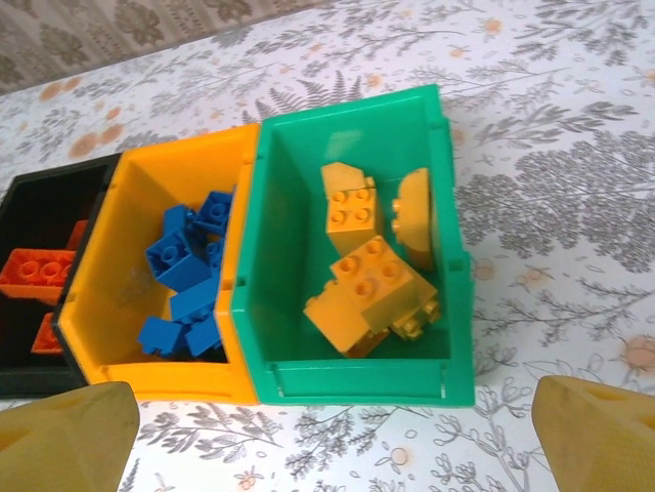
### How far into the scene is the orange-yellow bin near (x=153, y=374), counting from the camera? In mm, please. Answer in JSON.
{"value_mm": 249}

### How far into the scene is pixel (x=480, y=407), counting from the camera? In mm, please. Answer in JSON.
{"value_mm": 224}

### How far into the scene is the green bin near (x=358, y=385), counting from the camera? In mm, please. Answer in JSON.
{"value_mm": 212}

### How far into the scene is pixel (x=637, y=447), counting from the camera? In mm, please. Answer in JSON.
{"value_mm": 64}

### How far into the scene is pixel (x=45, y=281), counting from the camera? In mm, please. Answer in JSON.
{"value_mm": 292}

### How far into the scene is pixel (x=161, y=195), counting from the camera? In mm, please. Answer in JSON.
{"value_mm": 328}

